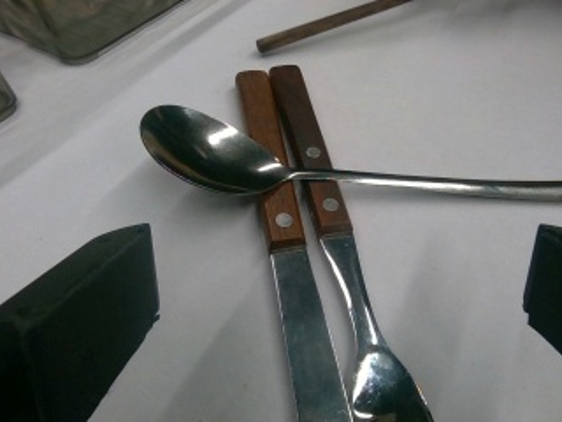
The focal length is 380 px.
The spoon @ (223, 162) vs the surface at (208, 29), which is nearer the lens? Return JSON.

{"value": "spoon @ (223, 162)"}

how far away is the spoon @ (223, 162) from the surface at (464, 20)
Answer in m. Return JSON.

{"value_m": 0.215}

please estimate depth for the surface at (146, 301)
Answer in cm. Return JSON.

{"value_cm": 8.3}

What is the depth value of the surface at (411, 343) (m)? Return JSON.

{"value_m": 0.121}

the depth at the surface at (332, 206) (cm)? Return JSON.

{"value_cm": 13.9}

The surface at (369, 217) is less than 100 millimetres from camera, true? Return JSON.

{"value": false}

